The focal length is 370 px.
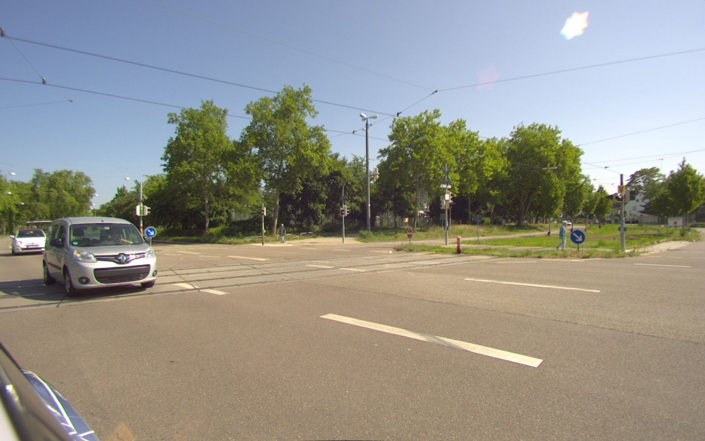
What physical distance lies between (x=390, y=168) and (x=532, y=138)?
3228cm

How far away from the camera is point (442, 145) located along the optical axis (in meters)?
41.2

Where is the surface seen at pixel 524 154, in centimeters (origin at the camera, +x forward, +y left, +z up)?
(5657, -2736, 977)

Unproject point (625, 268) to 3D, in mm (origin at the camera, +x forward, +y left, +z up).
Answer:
(11255, -8546, -1451)

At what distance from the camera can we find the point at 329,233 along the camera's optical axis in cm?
4256

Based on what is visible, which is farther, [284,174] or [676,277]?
[284,174]

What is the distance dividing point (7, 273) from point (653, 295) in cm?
1762

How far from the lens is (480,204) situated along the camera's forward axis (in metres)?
66.8

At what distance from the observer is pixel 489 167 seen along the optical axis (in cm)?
4606

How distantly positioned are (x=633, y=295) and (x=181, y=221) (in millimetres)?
53297

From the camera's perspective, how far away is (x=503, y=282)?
28.3ft

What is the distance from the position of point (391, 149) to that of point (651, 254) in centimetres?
2797

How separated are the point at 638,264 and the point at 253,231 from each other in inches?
1424

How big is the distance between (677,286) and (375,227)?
133 ft

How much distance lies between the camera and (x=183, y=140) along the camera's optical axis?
3576cm

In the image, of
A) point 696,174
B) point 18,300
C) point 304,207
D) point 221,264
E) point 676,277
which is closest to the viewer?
point 18,300

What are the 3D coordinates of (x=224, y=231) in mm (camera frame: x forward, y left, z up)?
(43080, 14344, -1428)

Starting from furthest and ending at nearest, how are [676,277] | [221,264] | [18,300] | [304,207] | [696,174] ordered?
[304,207], [696,174], [221,264], [676,277], [18,300]

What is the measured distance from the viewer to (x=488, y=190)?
2114 inches

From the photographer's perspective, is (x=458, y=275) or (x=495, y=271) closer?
(x=458, y=275)

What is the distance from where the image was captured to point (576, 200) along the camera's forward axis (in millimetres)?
40535

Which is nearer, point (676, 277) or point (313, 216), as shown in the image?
point (676, 277)

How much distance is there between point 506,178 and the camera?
176 feet
